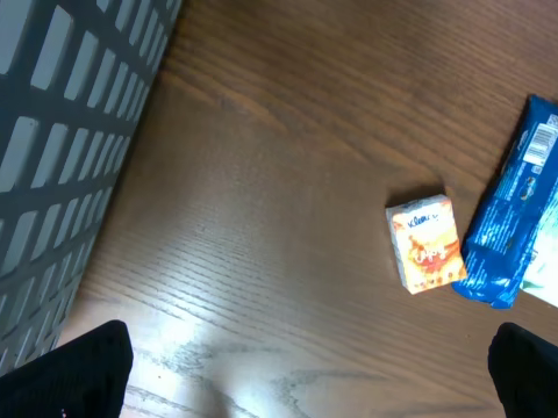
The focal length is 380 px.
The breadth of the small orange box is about 5.4 centimeters.
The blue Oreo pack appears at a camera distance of 33.0 centimeters.
